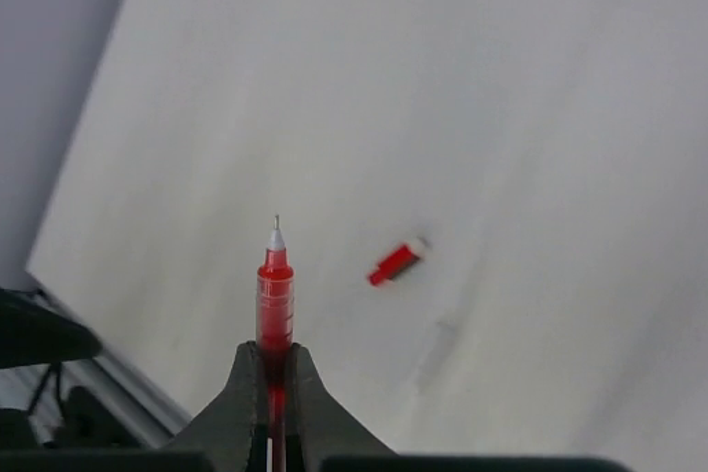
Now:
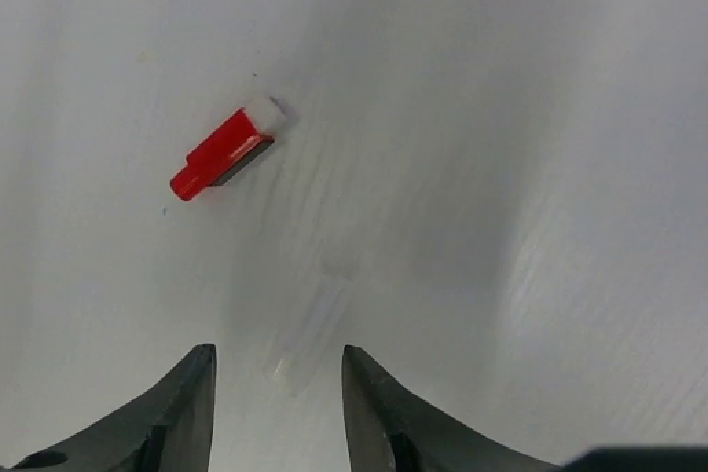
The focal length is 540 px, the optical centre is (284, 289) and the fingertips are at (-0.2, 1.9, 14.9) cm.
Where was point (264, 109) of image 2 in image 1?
[417, 244]
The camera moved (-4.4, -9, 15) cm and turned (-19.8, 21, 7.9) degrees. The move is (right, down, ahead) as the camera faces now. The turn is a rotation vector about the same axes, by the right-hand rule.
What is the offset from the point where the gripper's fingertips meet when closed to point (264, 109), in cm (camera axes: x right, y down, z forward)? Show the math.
Same point in image 1: (417, 244)
Lens distortion: small
With the camera's turn undone = (417, 244) rotated by (19.8, -21, -7.9) degrees = (196, 38)
Parallax in y = 38 - 109 = -71 px
Pixels from centre = 38 - 289 = -251 px
Depth = (focal length * move down - pixels from centre * move ahead) / parallax = (540 * (-9) - (-251) * 15) / (-71) = (-4860 - (-3765)) / (-71) = -1095 / (-71) = 15.4 cm
Right of the camera = (x - centre x) * depth / focal length = (264 - 284) * 15.4 / 540 = -0.6 cm
Down from the camera = (y - centre y) * depth / focal length = (109 - 289) * 15.4 / 540 = -5.1 cm
From the fingertips = (right, down, depth) - fingertips = (-0.6, -5.1, 15.4) - (-0.2, 1.9, 14.9) = (-0.4, -7.0, 0.5) cm
Between the fingers? no
